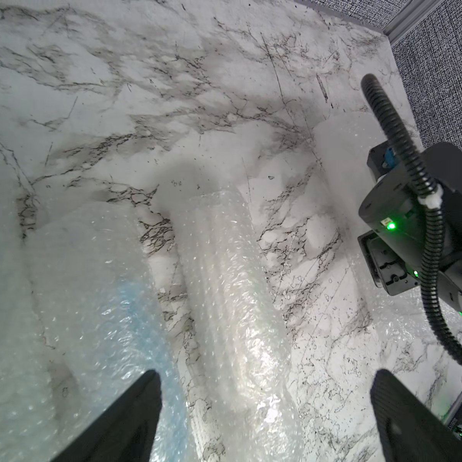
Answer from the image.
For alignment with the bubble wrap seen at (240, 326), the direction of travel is left.
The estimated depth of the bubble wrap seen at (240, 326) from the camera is 202 mm.
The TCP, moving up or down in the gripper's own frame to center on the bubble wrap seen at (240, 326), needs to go 63 mm down.
